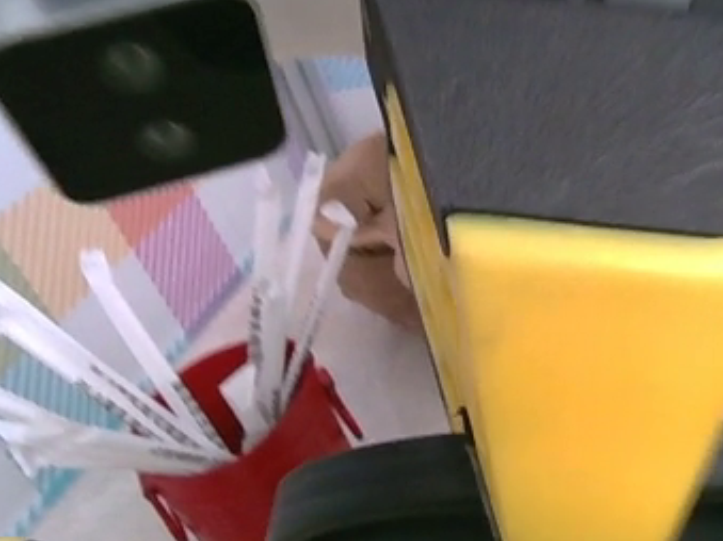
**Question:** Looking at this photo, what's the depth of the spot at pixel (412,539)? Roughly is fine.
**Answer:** ~102 millimeters

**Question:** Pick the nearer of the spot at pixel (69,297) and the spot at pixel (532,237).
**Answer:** the spot at pixel (532,237)

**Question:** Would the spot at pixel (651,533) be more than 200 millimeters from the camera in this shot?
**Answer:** no

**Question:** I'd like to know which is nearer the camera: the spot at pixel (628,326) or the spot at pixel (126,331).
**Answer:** the spot at pixel (628,326)

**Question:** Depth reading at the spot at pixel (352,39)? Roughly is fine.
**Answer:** ~155 millimeters

